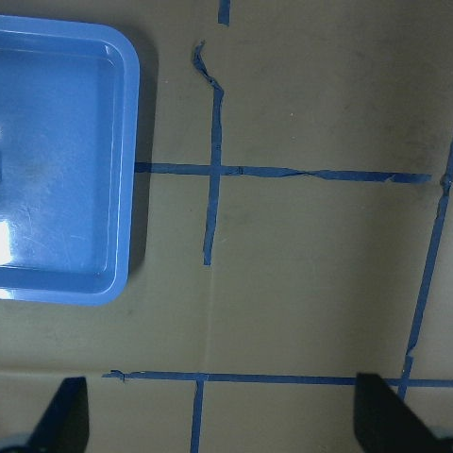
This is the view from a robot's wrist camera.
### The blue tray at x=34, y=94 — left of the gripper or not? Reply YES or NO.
YES.

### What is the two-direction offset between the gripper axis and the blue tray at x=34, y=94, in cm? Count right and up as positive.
(-15.7, 15.9)

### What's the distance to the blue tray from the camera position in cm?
41.4

